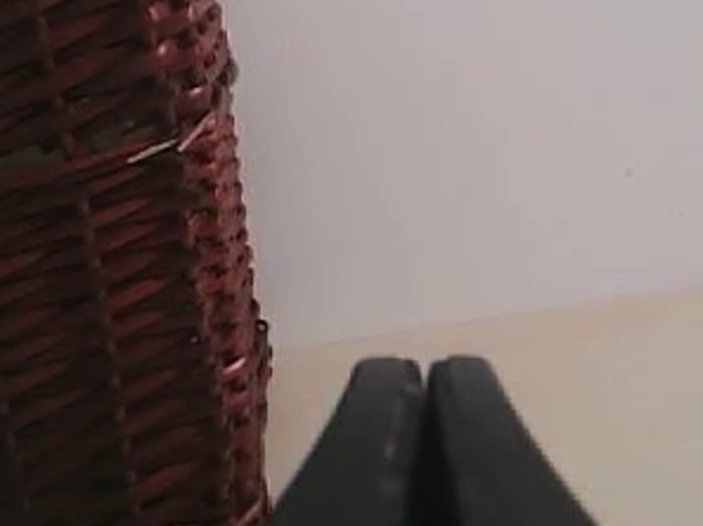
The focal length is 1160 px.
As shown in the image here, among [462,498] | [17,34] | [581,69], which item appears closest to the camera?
[462,498]

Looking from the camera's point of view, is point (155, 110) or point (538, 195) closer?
point (155, 110)

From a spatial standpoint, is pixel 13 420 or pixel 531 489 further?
pixel 13 420

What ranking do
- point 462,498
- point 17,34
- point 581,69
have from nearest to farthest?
point 462,498 < point 17,34 < point 581,69

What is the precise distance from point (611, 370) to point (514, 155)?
13.3cm

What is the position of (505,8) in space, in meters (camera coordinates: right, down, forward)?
(0.085, -0.140, 0.629)

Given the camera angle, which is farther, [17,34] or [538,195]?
[538,195]

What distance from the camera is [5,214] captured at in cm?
44.7

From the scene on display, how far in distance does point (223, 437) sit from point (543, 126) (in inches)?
10.61

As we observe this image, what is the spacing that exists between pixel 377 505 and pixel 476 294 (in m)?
0.626

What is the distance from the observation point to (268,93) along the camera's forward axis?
0.659 metres

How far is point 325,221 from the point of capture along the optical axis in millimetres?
693

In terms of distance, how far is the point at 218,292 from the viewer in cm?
49.0

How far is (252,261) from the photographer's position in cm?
70.6

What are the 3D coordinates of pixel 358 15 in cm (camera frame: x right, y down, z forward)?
(0.4, -13.6, 63.5)

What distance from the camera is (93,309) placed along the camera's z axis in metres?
0.469

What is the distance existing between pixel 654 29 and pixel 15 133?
1.182 feet

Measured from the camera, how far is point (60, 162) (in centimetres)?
44.2

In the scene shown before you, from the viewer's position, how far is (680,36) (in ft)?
2.071

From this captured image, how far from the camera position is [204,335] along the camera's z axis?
19.06 inches

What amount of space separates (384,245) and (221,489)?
8.82 inches

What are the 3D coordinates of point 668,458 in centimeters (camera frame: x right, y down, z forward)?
(14.7, 9.0, 55.0)

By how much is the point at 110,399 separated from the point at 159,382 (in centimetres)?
2.0
